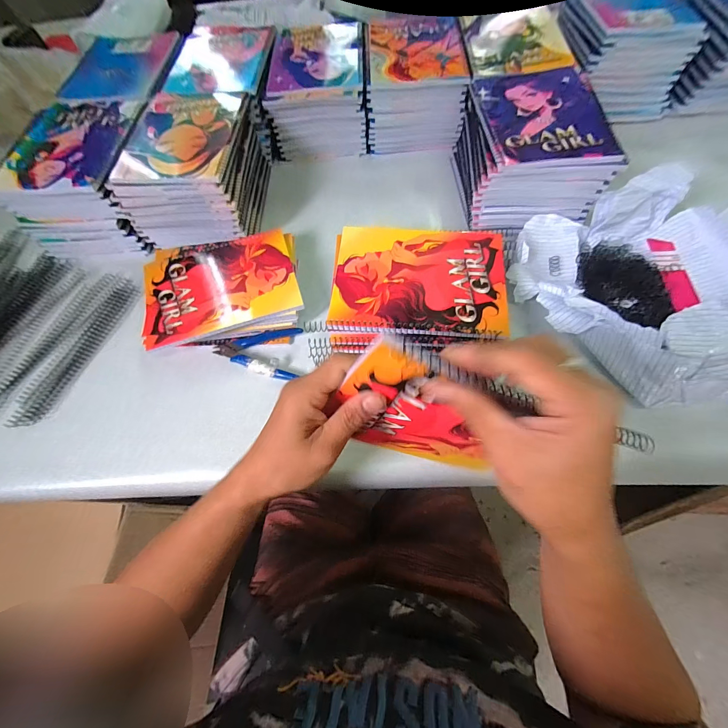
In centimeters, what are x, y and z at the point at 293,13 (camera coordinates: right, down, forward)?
(-12.8, -63.8, 59.5)

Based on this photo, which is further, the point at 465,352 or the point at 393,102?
the point at 393,102

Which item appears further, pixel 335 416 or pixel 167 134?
pixel 167 134

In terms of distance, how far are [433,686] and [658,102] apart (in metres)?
0.893

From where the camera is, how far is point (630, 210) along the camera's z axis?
420mm

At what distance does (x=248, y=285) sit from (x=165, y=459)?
0.234 m

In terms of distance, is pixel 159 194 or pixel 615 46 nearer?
pixel 159 194

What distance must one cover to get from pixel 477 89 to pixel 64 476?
739 mm

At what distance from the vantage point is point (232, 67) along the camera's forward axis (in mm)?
523

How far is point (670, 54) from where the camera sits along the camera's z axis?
52.6cm

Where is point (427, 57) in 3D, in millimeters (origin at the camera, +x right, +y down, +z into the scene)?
(98, -476, 508)

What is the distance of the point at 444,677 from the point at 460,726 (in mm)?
35

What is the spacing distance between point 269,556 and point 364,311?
357mm

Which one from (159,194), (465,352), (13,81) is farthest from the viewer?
(13,81)

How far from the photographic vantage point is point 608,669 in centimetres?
20.7

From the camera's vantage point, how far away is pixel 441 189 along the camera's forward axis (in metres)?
0.540

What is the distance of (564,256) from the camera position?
437 millimetres

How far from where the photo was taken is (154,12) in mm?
753

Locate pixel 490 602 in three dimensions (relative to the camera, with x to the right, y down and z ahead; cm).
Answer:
(14.9, 28.2, 38.5)

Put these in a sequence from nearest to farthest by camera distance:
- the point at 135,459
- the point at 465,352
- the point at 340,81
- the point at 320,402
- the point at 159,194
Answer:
1. the point at 465,352
2. the point at 320,402
3. the point at 135,459
4. the point at 159,194
5. the point at 340,81

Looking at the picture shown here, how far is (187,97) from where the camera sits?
498 millimetres

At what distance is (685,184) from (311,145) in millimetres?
539

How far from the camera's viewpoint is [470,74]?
0.479m
